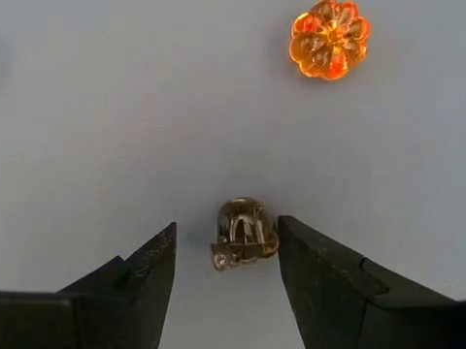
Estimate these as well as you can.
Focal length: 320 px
1. With the gripper opened to 0.9 cm, will the small dark translucent trinket fit between the fingers? Return JSON.
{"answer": false}
2. How far into the scene is the orange pumpkin, counting from the camera in cm? No need to be exact. Return JSON.
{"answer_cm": 9}
3. What's the camera's distance to the small dark translucent trinket in cm? No need to be exact. Return JSON.
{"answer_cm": 10}
